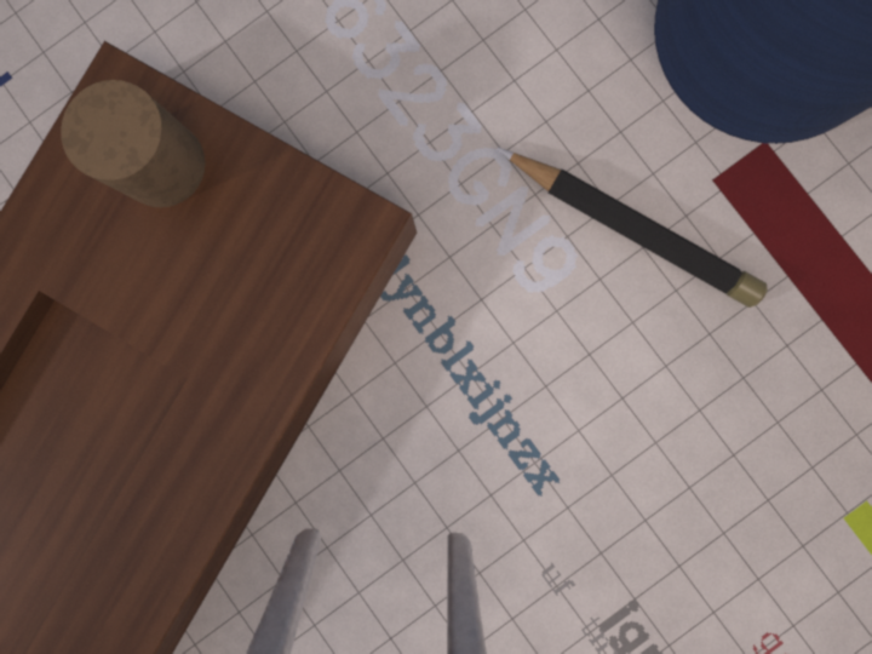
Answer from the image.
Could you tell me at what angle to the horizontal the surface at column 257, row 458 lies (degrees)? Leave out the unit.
1

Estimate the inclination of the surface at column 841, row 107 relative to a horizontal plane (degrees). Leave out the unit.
89

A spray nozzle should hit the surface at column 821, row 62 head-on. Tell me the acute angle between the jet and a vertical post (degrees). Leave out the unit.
90

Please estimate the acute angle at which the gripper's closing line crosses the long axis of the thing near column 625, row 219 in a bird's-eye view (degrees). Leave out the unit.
29

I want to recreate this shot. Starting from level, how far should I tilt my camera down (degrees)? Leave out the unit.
86

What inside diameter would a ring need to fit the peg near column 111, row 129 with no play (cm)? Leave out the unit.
2.4

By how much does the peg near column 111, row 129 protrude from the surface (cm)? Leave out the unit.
2.5

